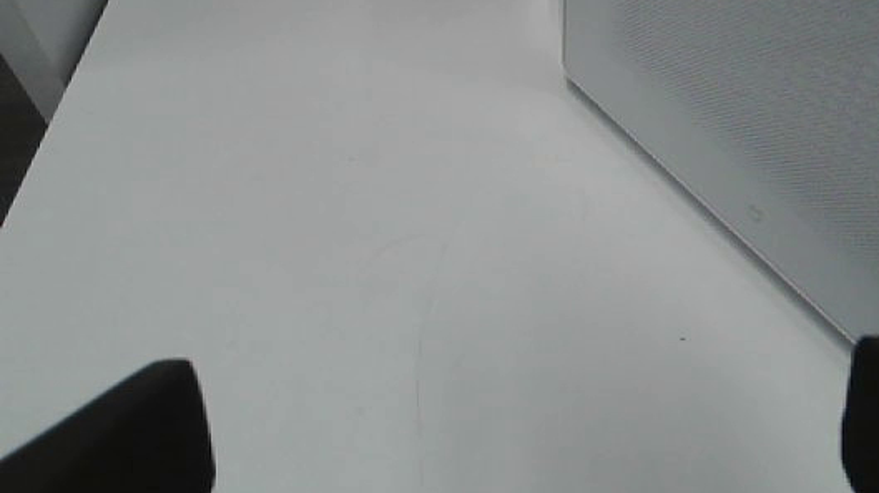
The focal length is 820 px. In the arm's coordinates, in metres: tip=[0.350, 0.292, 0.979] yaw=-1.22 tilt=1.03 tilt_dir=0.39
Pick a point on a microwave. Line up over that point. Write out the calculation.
Microwave: at (831, 75)
Going straight down, the gripper lands: below the image
Error right in the image ≈ 0.121 m
Error up in the image ≈ 0.215 m
Image right, in the arm's axes = (cos(yaw), sin(yaw)) = (cos(-1.22), sin(-1.22)) = (0.344, -0.939)
Image up, in the arm's axes = (-sin(yaw), cos(yaw)) = (0.939, 0.344)
Move = error right × image right + error up × image up = 0.121 × (0.344, -0.939) + 0.215 × (0.939, 0.344) = (0.244, -0.040) m
Goal = tip + move = (0.350, 0.292) + (0.244, -0.040) = (0.594, 0.252) m
Length of the move = √(0.244² + (-0.040)²) = 0.247 m
Already lined up (within 0.02 m)? 0.247 ≥ 0.02, so no
